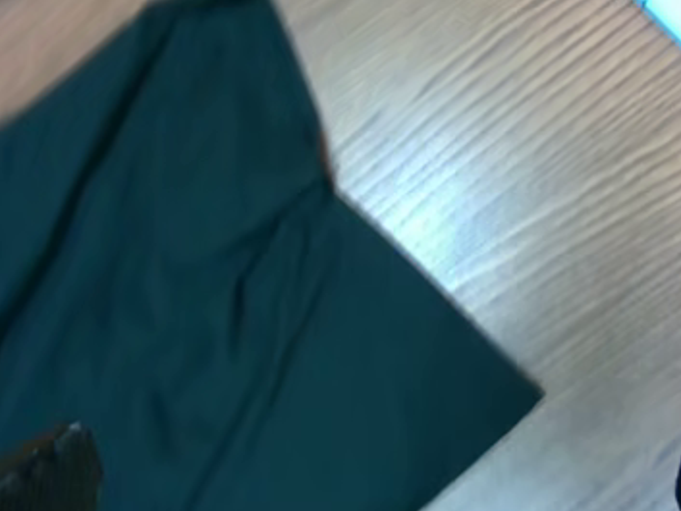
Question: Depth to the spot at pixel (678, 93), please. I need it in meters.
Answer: 0.386 m, roughly.

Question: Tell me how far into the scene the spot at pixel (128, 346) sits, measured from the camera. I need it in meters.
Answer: Approximately 0.458 m.

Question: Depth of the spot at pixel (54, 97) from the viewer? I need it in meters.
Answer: I'd say 0.480 m.

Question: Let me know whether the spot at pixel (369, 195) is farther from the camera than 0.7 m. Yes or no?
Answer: no

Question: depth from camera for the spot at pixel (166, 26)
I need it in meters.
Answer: It's roughly 0.463 m from the lens.

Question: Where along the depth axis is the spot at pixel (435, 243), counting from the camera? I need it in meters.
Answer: The depth is 0.416 m.

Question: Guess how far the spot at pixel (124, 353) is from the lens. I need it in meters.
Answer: Somewhere near 0.458 m.

